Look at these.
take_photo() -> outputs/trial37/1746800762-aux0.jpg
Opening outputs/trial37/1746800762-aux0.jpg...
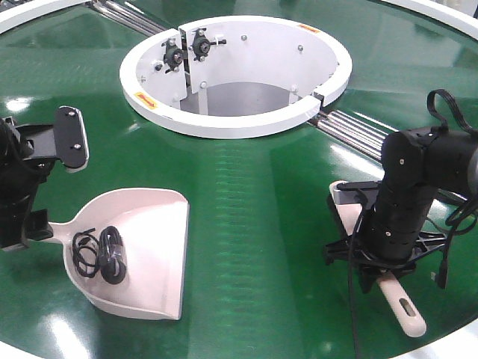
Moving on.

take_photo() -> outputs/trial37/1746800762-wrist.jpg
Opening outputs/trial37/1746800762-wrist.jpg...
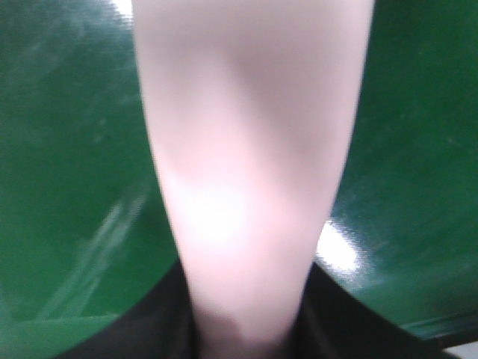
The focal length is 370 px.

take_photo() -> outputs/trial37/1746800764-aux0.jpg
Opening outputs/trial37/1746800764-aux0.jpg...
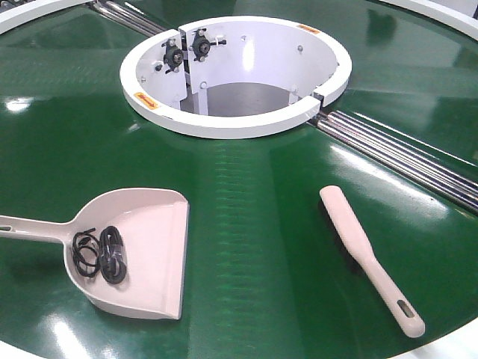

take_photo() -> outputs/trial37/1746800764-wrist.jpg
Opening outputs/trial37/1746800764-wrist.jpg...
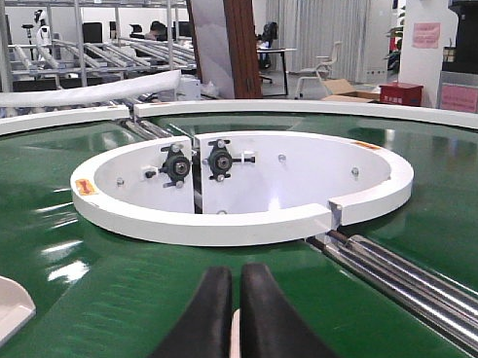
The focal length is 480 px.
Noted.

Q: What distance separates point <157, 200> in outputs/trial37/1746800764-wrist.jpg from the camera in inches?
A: 43 inches
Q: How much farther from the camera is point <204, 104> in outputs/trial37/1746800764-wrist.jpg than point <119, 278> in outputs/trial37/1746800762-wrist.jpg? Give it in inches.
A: 60 inches
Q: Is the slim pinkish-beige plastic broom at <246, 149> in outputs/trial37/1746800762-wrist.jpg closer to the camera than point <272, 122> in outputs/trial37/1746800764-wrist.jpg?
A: yes
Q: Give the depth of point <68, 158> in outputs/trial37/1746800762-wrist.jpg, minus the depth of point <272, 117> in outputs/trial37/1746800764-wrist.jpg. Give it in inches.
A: -58 inches
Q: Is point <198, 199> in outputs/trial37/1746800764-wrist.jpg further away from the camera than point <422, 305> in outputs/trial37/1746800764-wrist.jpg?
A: yes
